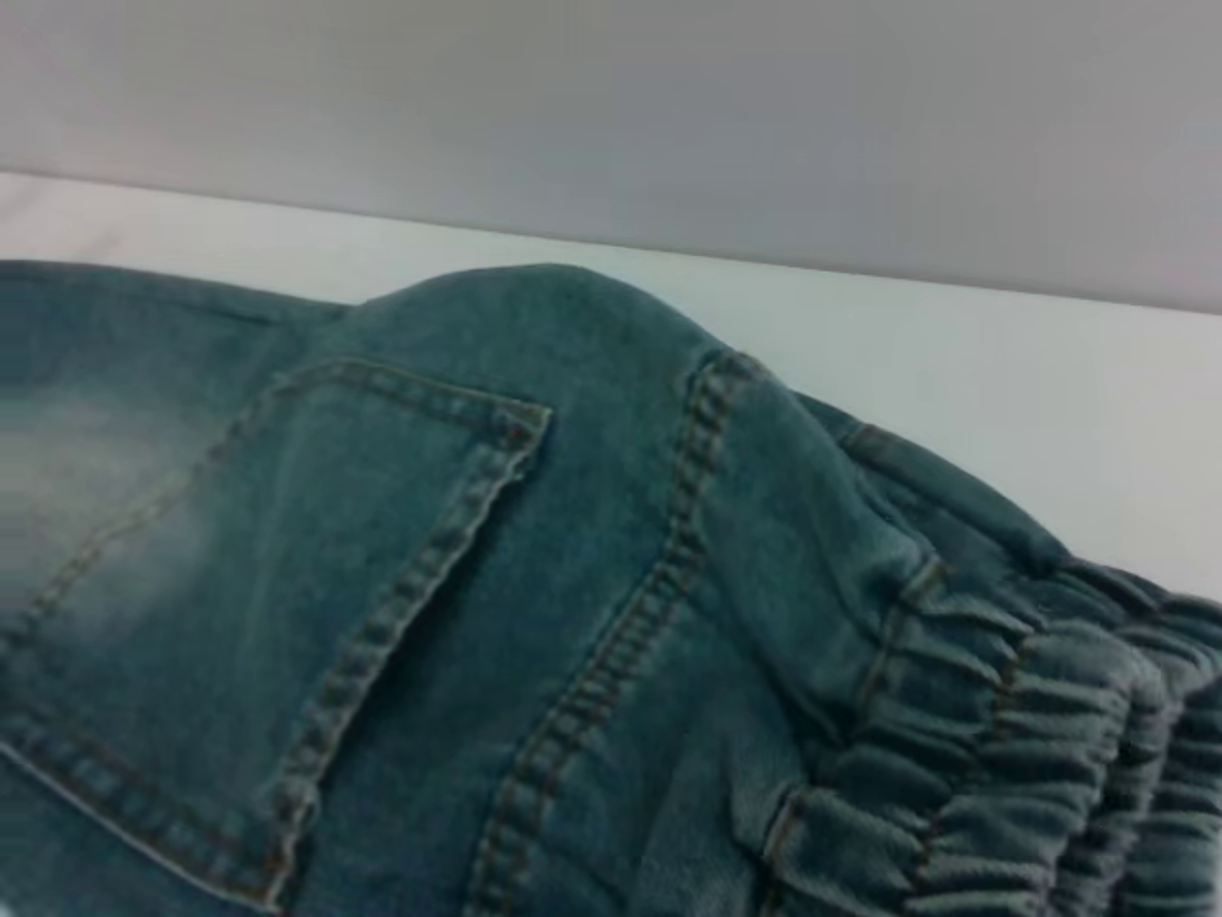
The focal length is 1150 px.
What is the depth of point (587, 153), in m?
0.355
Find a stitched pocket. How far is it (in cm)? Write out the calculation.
Pixel: (193, 667)
Edges: (106, 823), (369, 366)
Size in pixels = √((369 - 106)² + (823 - 366)²) = 527 px
True size ≈ 12.0 cm
Depth = focal length · true size / size in pixels = 1150 · 12.0 / 527 = 26.2 cm
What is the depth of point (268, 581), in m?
0.269
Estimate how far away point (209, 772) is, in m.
0.247
